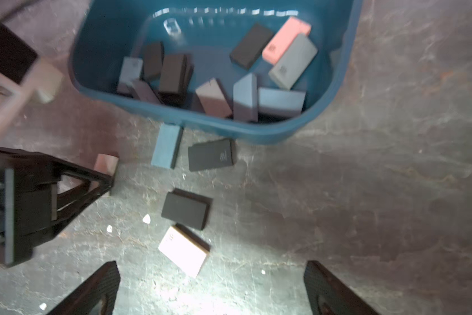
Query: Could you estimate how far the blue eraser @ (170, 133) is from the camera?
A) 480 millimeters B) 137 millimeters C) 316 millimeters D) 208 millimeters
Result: D
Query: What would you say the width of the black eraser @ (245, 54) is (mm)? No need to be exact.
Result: 26 millimeters
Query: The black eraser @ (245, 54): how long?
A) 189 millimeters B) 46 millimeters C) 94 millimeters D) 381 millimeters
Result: B
